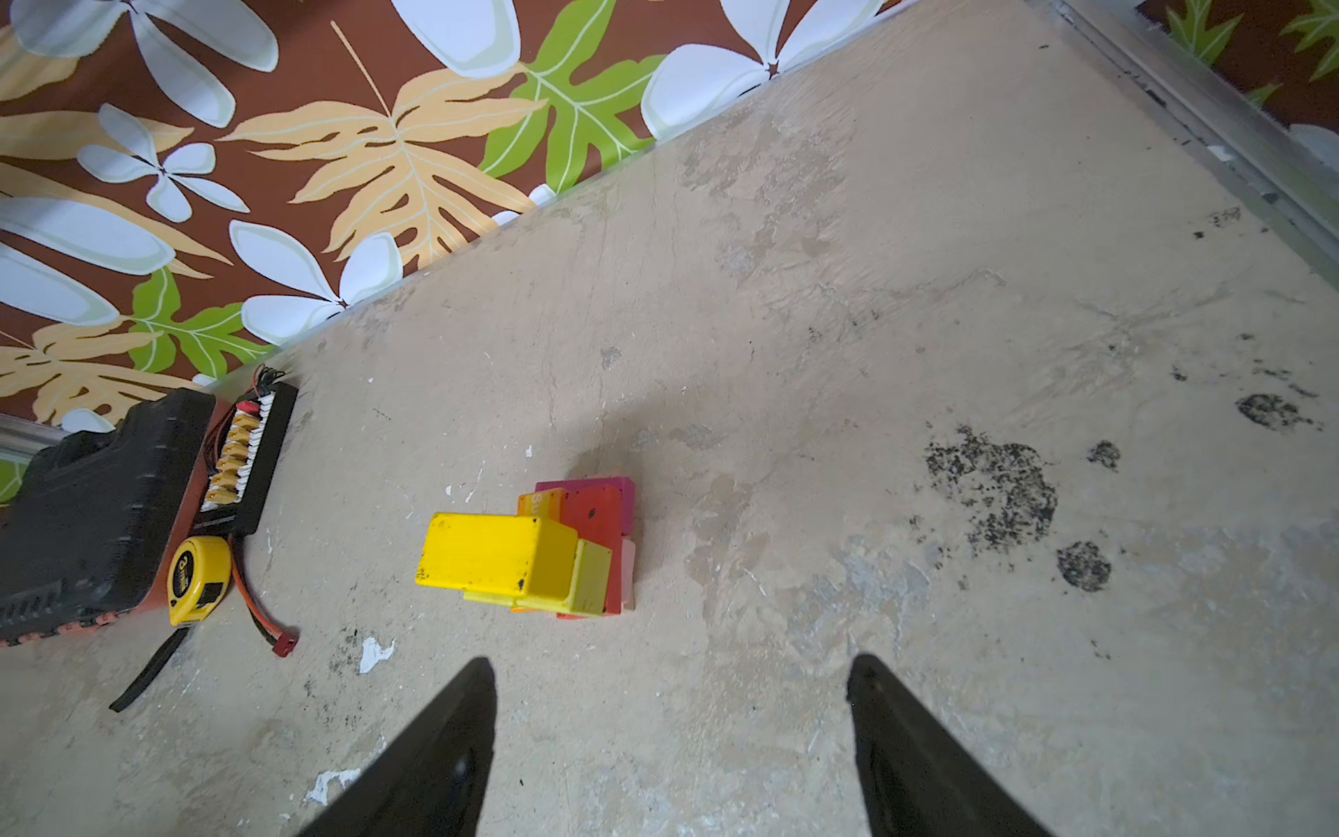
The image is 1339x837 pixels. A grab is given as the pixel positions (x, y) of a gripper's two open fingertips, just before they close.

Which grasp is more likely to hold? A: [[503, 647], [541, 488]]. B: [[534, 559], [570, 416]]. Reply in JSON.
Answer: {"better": "A", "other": "finger_hits_object"}

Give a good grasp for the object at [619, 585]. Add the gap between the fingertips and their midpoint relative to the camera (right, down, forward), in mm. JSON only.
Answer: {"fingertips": [[524, 669], [526, 474]], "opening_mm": 82, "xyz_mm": [-65, 63, 215]}

